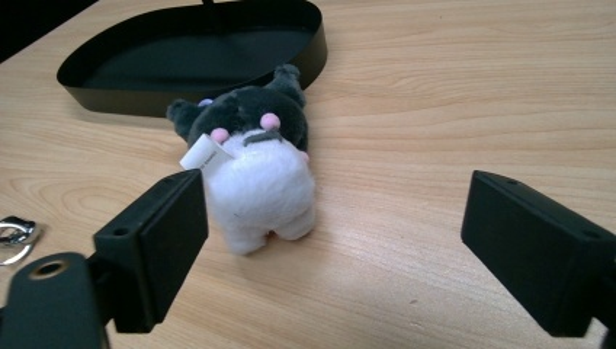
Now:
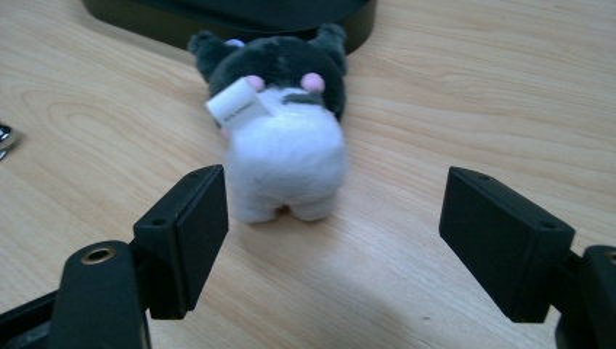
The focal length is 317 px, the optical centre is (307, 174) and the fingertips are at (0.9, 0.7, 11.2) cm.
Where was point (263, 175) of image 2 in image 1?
[239, 209]
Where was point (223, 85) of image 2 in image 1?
[193, 143]
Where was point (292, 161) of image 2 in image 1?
[260, 192]
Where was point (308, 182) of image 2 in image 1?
[279, 206]
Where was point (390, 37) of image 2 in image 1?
[343, 60]
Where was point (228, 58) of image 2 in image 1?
[198, 118]
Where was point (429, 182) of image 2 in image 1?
[398, 180]
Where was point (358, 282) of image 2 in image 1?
[347, 284]
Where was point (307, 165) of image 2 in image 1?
[273, 191]
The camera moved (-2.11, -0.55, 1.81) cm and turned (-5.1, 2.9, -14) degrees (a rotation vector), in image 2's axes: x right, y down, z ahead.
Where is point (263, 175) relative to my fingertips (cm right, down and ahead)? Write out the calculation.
Match in image 1: (239, 209)
Lens distortion: small
With the camera's turn undone = (239, 209) rotated by (5.1, -2.9, 14) degrees = (219, 162)
Parallax in x = 219 − 263 = -44 px
Pixels from centre = 219 − 307 = -88 px
Depth = (focal length × move right − pixels from centre × move ahead) ÷ parallax = (317 × (-2.11) − (-88) × 1.81) ÷ (-44) = (-668.87 − (-159.28)) ÷ (-44) = -509.59 ÷ (-44) = 11.6 cm
Right of the camera = (x − centre x) × depth ÷ focal length = (263 − 307) × 11.6 ÷ 317 = -1.6 cm
Down from the camera = (y − centre y) × depth ÷ focal length = (175 − 174) × 11.6 ÷ 317 = 0.0 cm
Offset = (right, down, depth) − fingertips = (-1.6, 0.0, 11.6) − (0.9, 0.7, 11.2) = (-2.5, -0.7, 0.4) cm
Between the fingers? maybe
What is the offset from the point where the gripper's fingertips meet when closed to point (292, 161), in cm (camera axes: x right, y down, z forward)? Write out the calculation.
Match in image 1: (260, 192)
Lens distortion: small
With the camera's turn undone = (260, 192) rotated by (5.1, -2.9, 14) degrees = (244, 150)
Parallax in x = 244 − 292 = -48 px
Pixels from centre = 244 − 307 = -63 px
Depth = (focal length × move right − pixels from centre × move ahead) ÷ parallax = (317 × (-2.11) − (-63) × 1.81) ÷ (-48) = (-668.87 − (-114.03)) ÷ (-48) = -554.84 ÷ (-48) = 11.6 cm
Right of the camera = (x − centre x) × depth ÷ focal length = (292 − 307) × 11.6 ÷ 317 = -0.5 cm
Down from the camera = (y − centre y) × depth ÷ focal length = (161 − 174) × 11.6 ÷ 317 = -0.5 cm
Offset = (right, down, depth) − fingertips = (-0.5, -0.5, 11.6) − (0.9, 0.7, 11.2) = (-1.4, -1.2, 0.4) cm
Between the fingers? maybe
